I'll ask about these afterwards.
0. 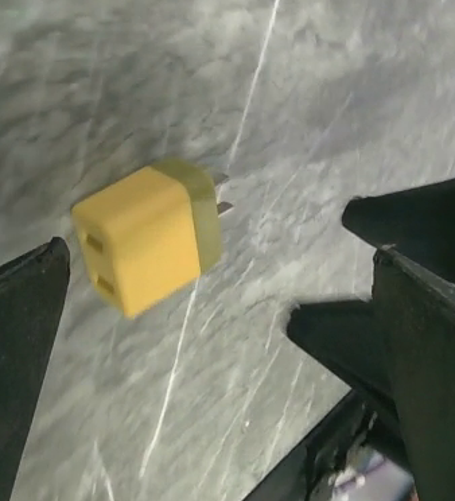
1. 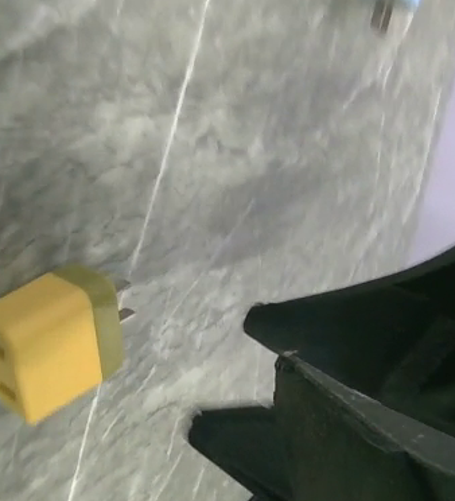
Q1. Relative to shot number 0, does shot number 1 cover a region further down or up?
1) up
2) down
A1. 1)

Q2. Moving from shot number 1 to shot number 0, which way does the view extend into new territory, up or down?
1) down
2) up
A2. 1)

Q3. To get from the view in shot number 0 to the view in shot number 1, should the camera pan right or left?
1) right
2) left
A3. 1)

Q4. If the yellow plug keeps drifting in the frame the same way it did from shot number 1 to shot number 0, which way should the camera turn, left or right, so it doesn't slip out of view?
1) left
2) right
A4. 2)

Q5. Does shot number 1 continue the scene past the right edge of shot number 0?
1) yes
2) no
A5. 1)

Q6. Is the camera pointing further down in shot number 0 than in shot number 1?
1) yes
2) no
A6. 1)

